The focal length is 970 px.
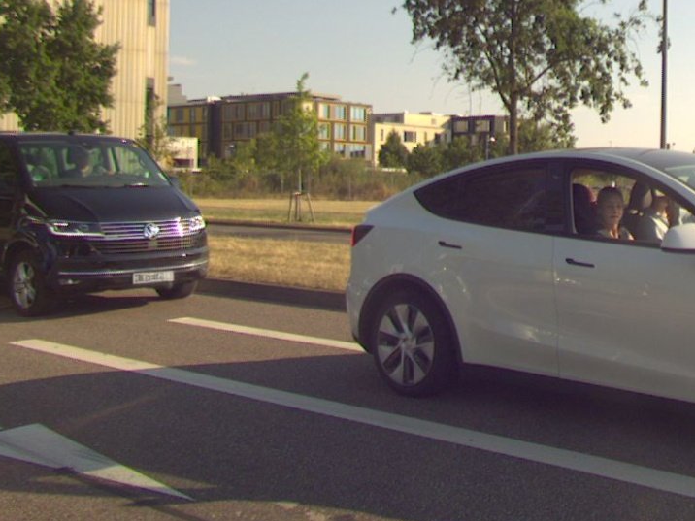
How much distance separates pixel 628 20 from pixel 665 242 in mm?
24125

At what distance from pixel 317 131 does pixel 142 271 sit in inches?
1008

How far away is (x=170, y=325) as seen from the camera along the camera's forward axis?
10057mm

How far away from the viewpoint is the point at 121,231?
1079 centimetres

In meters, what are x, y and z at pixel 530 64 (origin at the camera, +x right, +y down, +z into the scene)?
(5.69, -5.94, 29.57)

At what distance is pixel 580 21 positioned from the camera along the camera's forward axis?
1074 inches

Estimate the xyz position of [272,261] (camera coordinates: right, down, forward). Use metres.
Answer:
(-1.07, 0.00, 15.16)

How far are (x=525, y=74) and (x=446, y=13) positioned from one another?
3600mm

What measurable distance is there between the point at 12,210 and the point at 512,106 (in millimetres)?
19501

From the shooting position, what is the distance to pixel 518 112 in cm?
2922

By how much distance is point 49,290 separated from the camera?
1038 cm

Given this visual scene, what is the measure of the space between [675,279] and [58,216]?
720 cm

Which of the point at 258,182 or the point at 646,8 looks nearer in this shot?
the point at 646,8

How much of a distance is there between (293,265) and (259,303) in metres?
2.86

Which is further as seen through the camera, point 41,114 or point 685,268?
point 41,114

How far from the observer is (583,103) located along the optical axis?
94.6 ft

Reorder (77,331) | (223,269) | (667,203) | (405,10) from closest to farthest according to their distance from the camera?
(667,203) → (77,331) → (223,269) → (405,10)

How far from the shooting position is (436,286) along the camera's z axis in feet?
20.2

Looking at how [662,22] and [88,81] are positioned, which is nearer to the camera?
[662,22]

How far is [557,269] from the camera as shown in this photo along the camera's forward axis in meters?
5.52

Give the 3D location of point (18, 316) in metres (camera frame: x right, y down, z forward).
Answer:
(-3.26, 0.52, 10.88)

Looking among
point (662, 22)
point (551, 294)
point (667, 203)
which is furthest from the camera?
point (662, 22)

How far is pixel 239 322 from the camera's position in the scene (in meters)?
10.1
